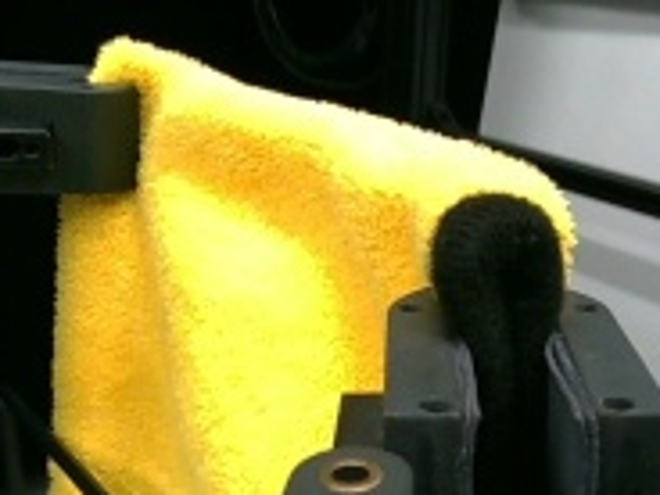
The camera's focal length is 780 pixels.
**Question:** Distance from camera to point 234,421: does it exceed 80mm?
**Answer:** yes

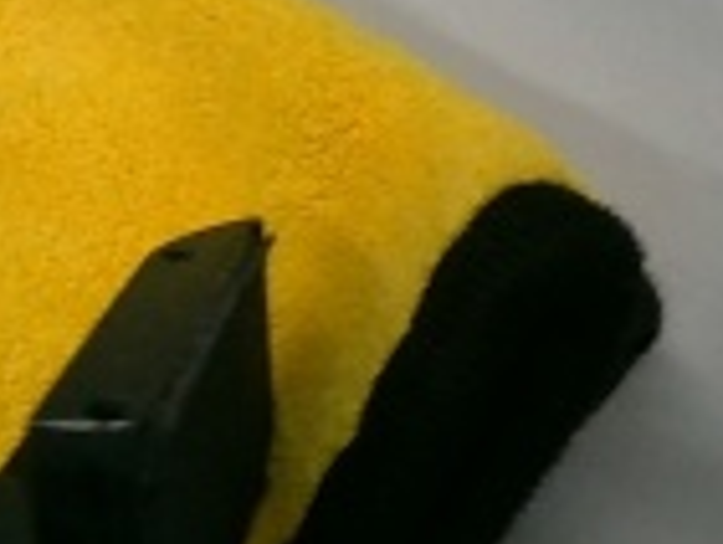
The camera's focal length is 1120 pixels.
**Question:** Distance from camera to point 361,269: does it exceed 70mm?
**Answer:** yes

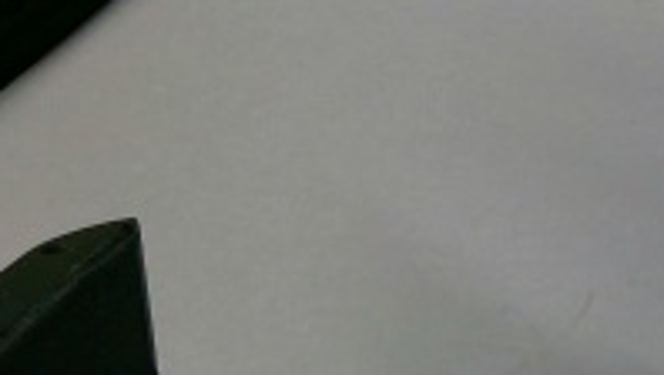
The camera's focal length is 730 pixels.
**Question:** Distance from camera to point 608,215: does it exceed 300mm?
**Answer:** no

